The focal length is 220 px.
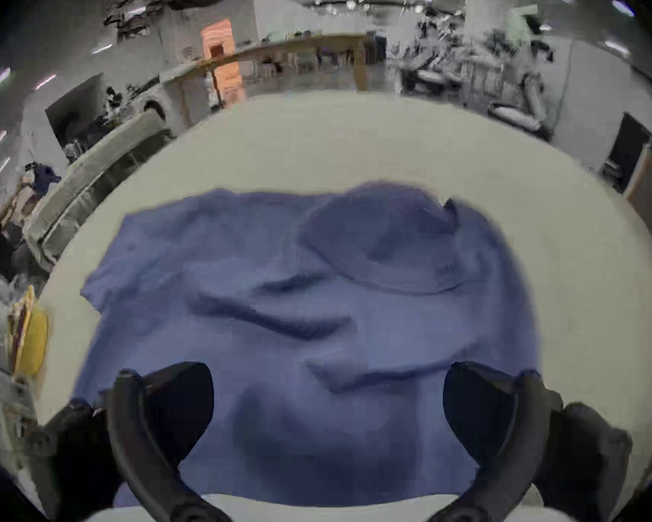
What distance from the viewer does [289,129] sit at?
40.3 centimetres

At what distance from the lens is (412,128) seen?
1.242 feet

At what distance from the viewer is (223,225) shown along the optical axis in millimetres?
230

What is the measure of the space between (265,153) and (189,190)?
143mm

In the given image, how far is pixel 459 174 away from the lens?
262 millimetres

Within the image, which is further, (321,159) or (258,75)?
(258,75)

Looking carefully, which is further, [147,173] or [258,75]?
[258,75]

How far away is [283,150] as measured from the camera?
0.337m

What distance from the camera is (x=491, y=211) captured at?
0.211m

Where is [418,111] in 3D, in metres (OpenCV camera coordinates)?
(0.253, -0.413, 0.468)

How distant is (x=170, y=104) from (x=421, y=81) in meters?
3.140

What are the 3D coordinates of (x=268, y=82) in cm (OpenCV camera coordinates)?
(-144.9, -444.1, 406.0)

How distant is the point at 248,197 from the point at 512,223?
0.329 meters

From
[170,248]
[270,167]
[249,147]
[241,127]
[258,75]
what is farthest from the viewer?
[258,75]

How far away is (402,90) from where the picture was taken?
8.227 ft

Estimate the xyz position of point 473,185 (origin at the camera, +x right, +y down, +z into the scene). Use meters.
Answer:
(0.206, -0.106, 0.245)

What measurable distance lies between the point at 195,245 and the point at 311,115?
0.430 meters

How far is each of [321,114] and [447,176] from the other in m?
0.362

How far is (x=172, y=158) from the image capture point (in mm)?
422

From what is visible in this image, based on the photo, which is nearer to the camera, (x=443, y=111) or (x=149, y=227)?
(x=149, y=227)

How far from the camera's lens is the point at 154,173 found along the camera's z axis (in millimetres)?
390

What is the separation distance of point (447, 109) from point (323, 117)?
16.45 inches

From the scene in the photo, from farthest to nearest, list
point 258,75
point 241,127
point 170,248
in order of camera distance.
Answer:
1. point 258,75
2. point 241,127
3. point 170,248
